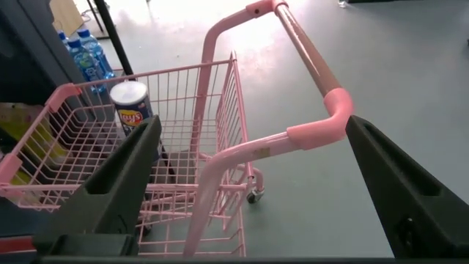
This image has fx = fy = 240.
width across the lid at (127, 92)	6.6 centimeters.
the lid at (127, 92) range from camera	45.5 centimeters.
